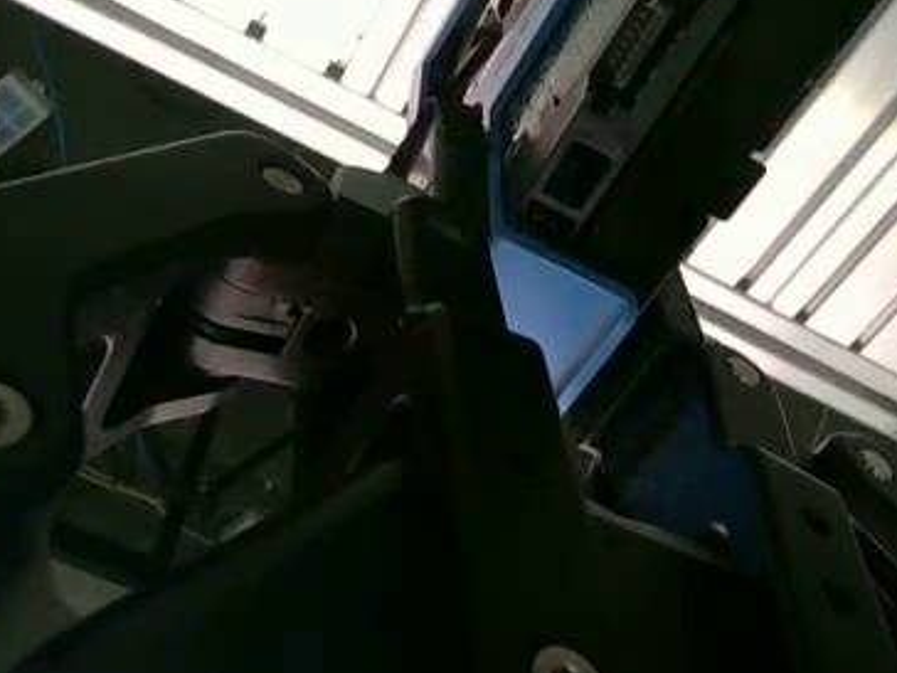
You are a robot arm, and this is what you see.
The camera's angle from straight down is 35 deg.
